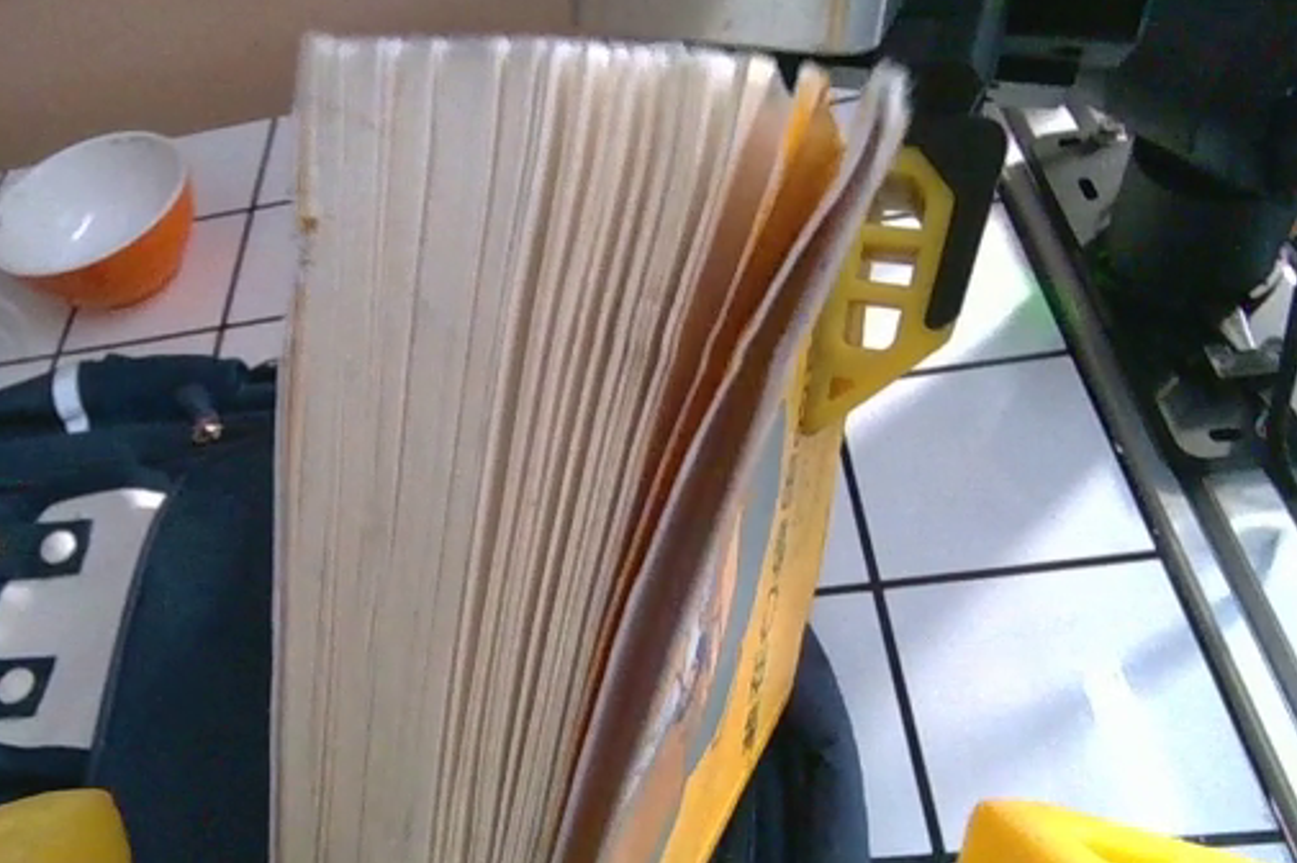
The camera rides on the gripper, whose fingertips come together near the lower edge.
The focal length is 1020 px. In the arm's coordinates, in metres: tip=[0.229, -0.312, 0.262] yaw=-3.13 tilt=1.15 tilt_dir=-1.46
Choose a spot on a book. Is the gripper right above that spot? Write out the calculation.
Book: at (550, 484)
Spot straight below the gripper: (542, 853)
Error right in the image ~ 0.008 m
Error up in the image ~ 0.018 m
Image right, in the arm's axes = (cos(yaw), sin(yaw)) = (cos(-3.13), sin(-3.13)) = (-1.000, -0.012)
Image up, in the arm's axes = (-sin(yaw), cos(yaw)) = (0.012, -1.000)
Move = error right * image right + error up * image up = 0.008 * (-1.000, -0.012) + 0.018 * (0.012, -1.000) = (-0.008, -0.018) m
Target = tip + move = (0.229, -0.312) + (-0.008, -0.018) = (0.221, -0.330) m
Length of the move = sqrt((-0.008)**2 + (-0.018)**2) = 0.01970 m
Lined up (within 0.02 m)? 0.01970 < 0.02, so yes
